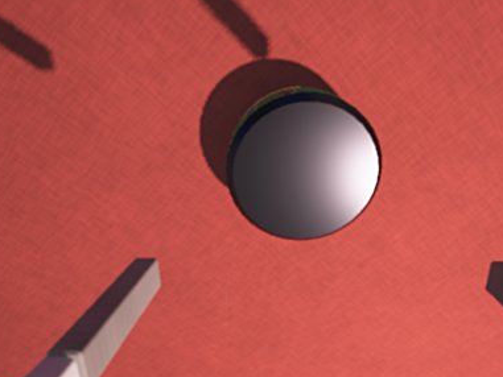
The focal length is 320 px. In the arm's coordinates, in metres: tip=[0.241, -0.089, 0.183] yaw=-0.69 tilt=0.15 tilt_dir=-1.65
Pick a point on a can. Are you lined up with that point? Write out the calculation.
Can: at (302, 164)
Where the gripper would land: (292, 173)
Offset right in the picture: about 0.005 m
Offset up in the picture: about 0.004 m
Picture right, in the arm's axes = (cos(yaw), sin(yaw)) = (cos(-0.69), sin(-0.69)) = (0.771, -0.637)
Picture up, in the arm's axes = (-sin(yaw), cos(yaw)) = (0.637, 0.771)
Move = offset right * picture right + offset up * picture up = 0.005 * (0.771, -0.637) + 0.004 * (0.637, 0.771) = (0.006, 0.000) m
Target = tip + move = (0.241, -0.089) + (0.006, 0.000) = (0.247, -0.089) m
Length of the move = sqrt(0.006^2 + 0.000^2) = 0.006 m
Lined up (within 0.02 m)? 0.006 < 0.02, so yes
